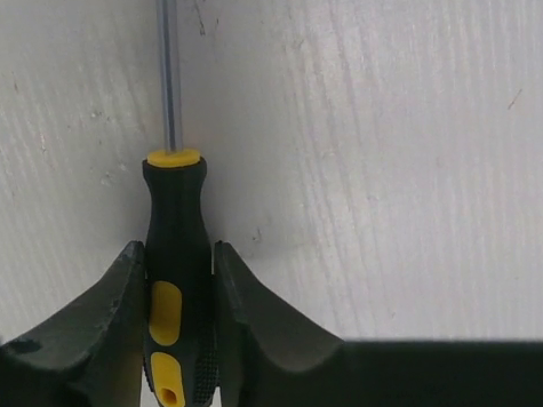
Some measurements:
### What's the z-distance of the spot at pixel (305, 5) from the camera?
The spot at pixel (305, 5) sits about 13.0 centimetres away.

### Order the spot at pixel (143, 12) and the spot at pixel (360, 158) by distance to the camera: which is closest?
Should be the spot at pixel (143, 12).

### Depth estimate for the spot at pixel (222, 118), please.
Around 14.0 centimetres.

